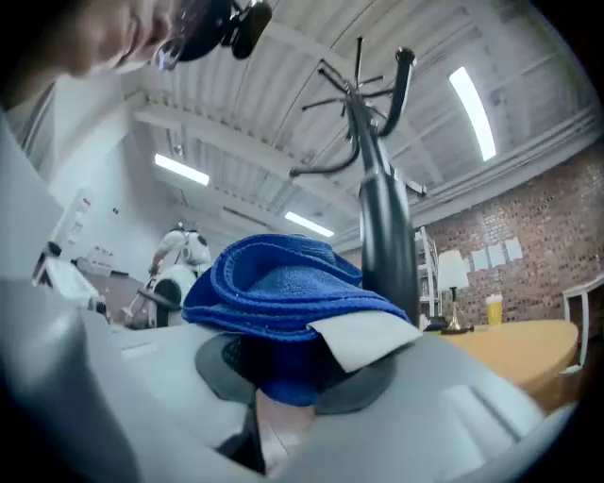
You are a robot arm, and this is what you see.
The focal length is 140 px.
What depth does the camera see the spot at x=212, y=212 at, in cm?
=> about 432.6 cm
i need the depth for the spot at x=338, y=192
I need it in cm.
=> about 230.7 cm
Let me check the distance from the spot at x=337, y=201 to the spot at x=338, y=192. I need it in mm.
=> about 160 mm
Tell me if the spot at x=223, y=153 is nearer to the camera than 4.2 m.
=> yes
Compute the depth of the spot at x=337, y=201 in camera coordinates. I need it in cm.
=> about 228.3 cm
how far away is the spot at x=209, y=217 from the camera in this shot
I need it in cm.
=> about 471.2 cm
